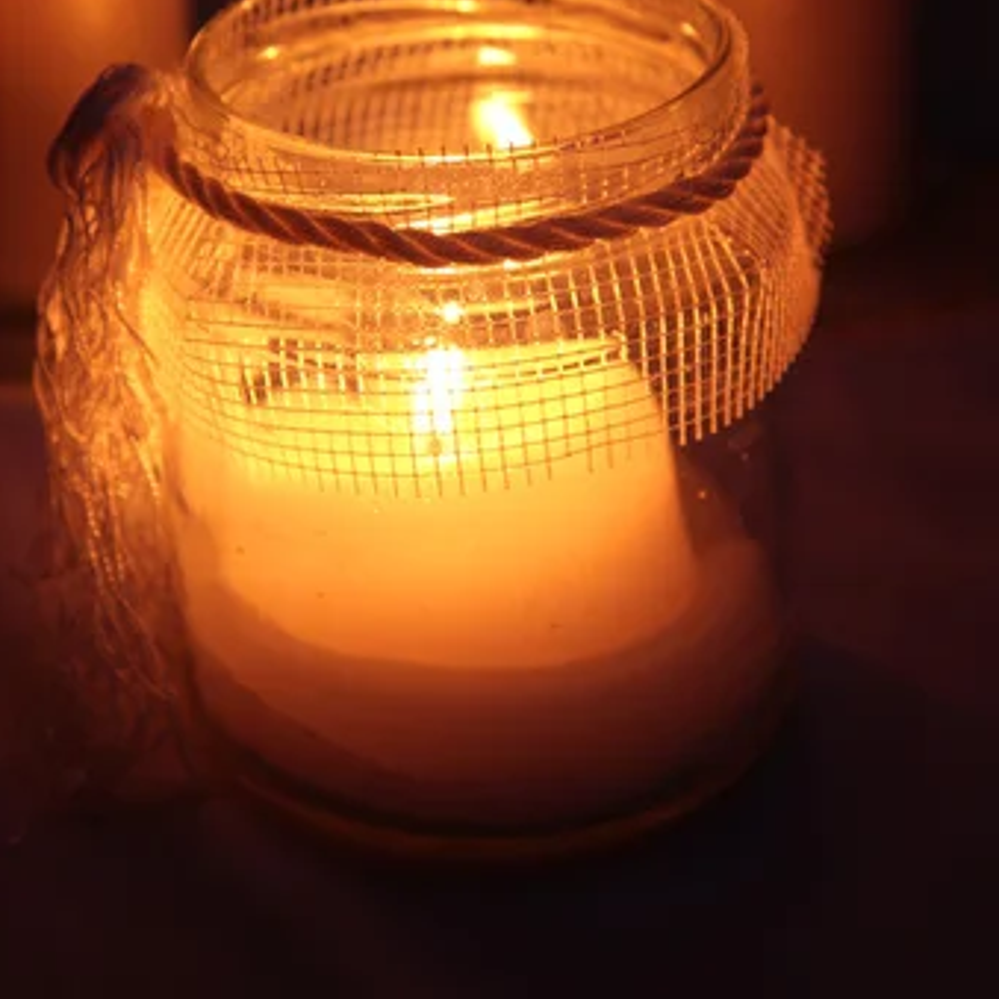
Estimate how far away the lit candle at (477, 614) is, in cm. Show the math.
Edges: (184, 621), (780, 625)
Real size ≈ 7.1 cm
Size in the image = √((780 - 184)² + (625 - 621)²) = 596 px
Focal length ≈ 5180 px
Depth = focal length · real size / size in the image = 5180 · 7.1 / 596 = 61.7 cm
